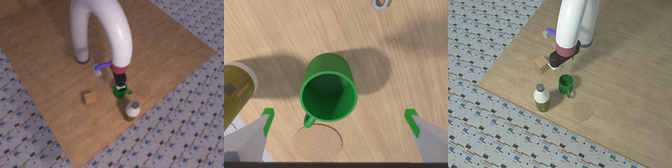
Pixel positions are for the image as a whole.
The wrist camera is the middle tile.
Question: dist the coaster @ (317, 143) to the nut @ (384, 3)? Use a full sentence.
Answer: In the real scene, the coaster @ (317, 143) and the nut @ (384, 3) are separated by 10 inches, point to point.

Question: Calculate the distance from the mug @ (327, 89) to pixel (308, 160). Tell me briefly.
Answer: Between the mug @ (327, 89) and pixel (308, 160), the distance is 6 inches.

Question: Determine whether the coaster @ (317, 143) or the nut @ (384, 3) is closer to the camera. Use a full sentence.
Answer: Comparing the coaster @ (317, 143) and the nut @ (384, 3), the smaller distance from the camera belongs to the nut.

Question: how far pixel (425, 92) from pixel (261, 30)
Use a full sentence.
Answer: The real-world distance between pixel (425, 92) and pixel (261, 30) is approximately 11 inches.

